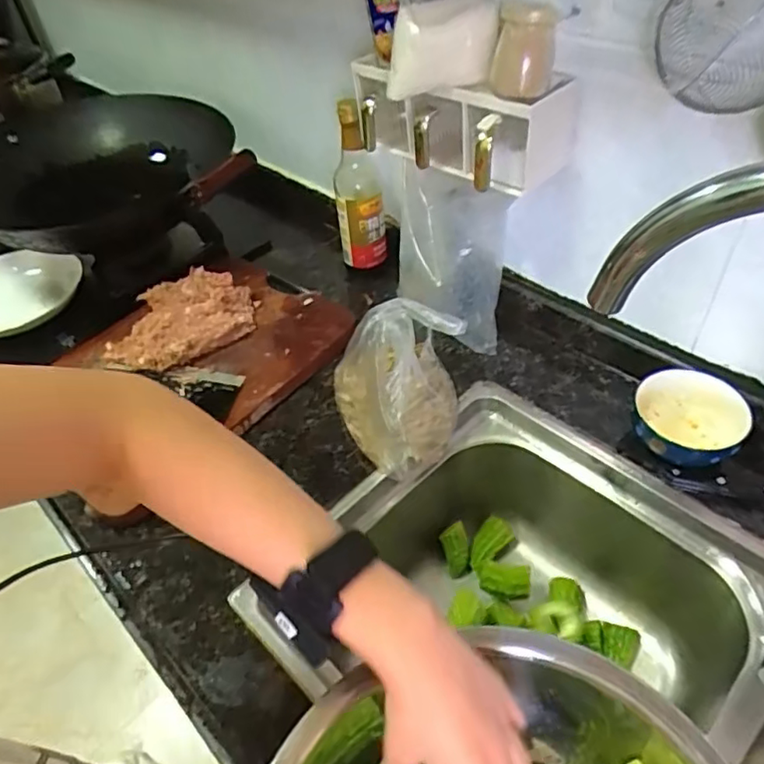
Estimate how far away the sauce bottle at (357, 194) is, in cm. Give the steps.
Edges: (345, 98), (368, 270)
Actual size ≈ 22.5 cm
Size in the image = √((368 - 345)² + (270 - 98)²) = 174 px
Focal length ≈ 600 px
Distance from the camera = focal length · actual size / size in the image = 600 · 22.5 / 174 = 77.6 cm
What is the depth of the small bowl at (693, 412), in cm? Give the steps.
Edges: (633, 418), (753, 418)
Actual size ≈ 12.4 cm
Size in the image = 753 - 633 = 120 px
Distance from the camera = focal length · actual size / size in the image = 600 · 12.4 / 120 = 62.0 cm
